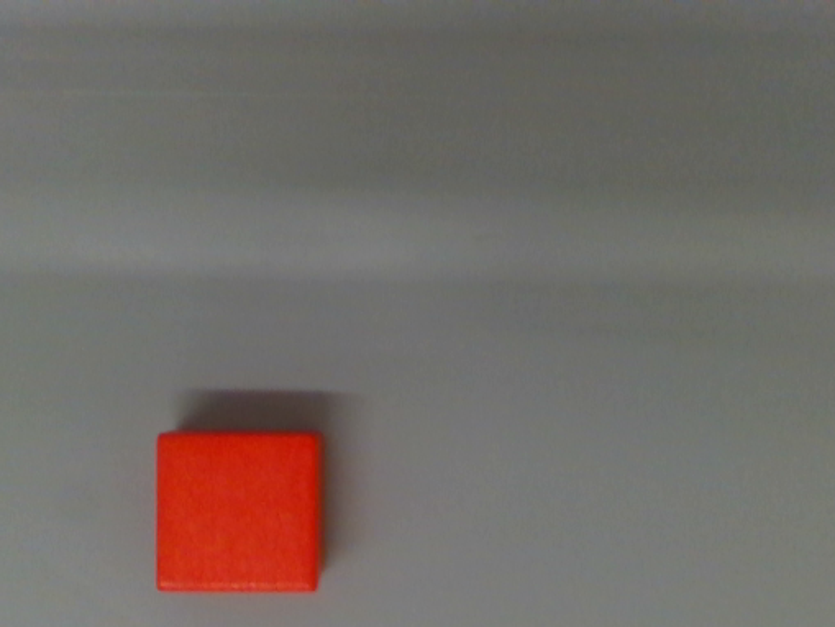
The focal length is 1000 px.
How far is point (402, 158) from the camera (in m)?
0.30
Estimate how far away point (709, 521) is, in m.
0.30
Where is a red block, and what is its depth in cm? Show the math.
Pixel: (240, 493)
Edges: (158, 510), (319, 513)
Apparent span = √((319 - 158)² + (513 - 510)²) = 161 px
Actual span ≈ 4.5 cm
Depth = focal length · actual span / apparent span = 1000 · 4.5 / 161 = 28.0 cm
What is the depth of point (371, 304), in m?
0.30
